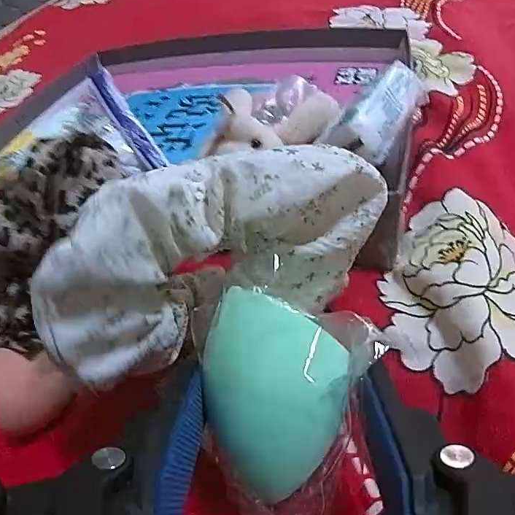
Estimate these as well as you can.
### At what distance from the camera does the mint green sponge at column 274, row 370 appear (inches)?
4.0

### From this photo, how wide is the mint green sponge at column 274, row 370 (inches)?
1.4

